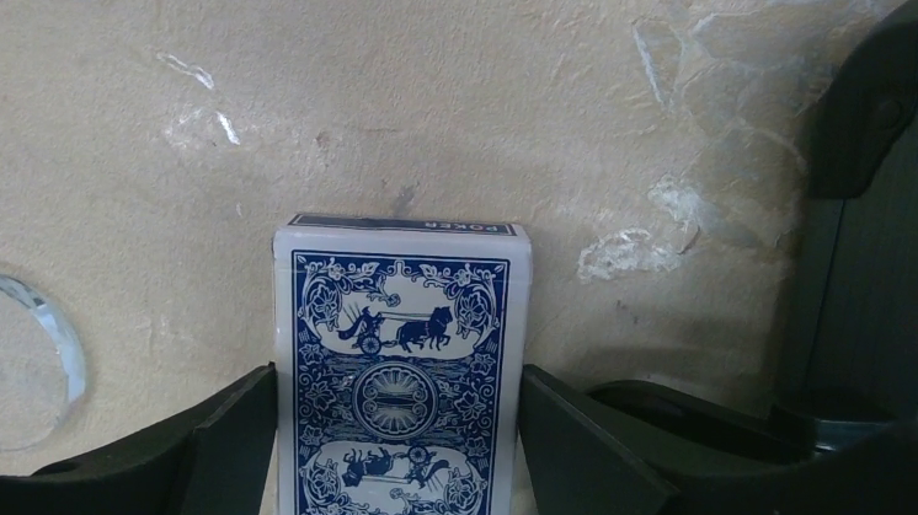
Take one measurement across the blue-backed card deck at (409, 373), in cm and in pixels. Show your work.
Physical span ≈ 5.9 cm
Edges: (278, 373), (519, 373)
Span in the image = 519 - 278 = 241 px
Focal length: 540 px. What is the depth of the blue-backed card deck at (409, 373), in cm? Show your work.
Distance = focal length × physical span / span in the image = 540 × 5.9 / 241 = 13.2 cm
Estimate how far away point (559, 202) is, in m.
0.15
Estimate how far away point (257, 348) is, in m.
0.16
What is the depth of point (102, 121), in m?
0.15
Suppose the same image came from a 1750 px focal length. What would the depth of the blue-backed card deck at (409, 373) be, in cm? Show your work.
Distance = focal length × physical span / span in the image = 1750 × 5.9 / 241 = 42.8 cm
